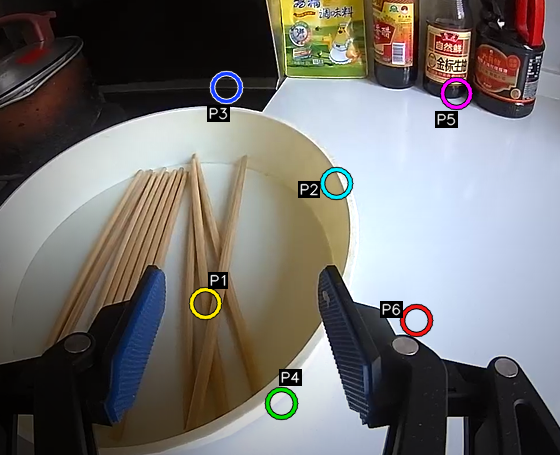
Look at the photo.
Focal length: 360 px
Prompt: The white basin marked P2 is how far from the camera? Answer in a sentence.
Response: Its depth is about 21.9 centimeters.

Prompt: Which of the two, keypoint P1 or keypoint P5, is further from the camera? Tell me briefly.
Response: keypoint P5

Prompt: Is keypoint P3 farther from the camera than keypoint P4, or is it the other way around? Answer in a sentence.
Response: Keypoint P3 is the farther one.

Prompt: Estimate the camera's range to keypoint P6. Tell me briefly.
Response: Roughly 23.1 centimeters.

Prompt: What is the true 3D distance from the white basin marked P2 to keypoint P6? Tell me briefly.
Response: Best guess: 11.1 centimeters.

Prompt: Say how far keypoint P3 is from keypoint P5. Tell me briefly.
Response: approx 34.1 centimeters

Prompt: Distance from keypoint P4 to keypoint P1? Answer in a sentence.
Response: My estimate is 8.2 centimeters.

